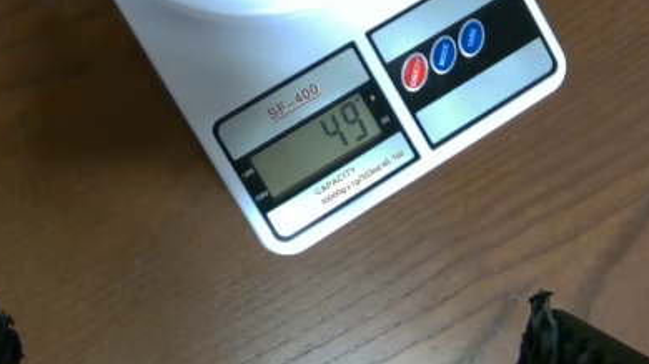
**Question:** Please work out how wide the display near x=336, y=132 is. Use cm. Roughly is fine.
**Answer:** That'd be about 2 cm.

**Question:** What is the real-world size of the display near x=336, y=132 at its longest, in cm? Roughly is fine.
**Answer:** Approximately 5 cm.

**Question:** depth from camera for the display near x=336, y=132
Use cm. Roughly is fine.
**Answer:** 22 cm.

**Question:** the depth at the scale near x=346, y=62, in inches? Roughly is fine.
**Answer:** About 9 in from the camera.

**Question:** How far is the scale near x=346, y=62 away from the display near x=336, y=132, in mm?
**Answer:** I get 28 mm.

